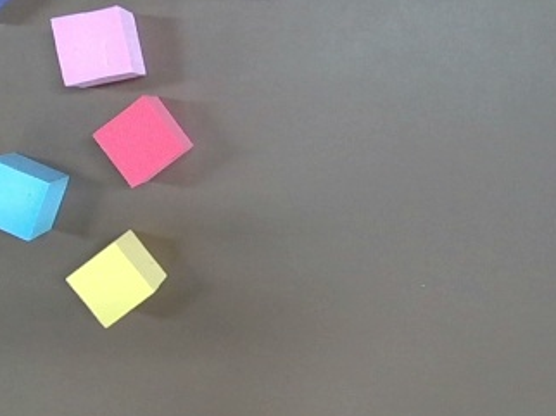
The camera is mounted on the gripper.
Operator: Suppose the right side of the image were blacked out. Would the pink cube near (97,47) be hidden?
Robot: no
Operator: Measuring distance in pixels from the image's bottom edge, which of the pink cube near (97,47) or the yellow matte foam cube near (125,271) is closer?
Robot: the yellow matte foam cube
